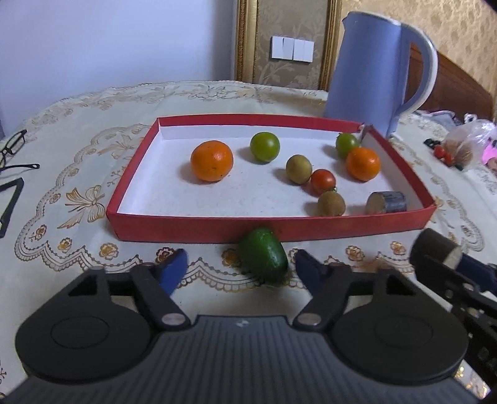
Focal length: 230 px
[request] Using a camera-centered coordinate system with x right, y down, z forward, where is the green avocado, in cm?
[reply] [1.4, 3.9, 15.1]
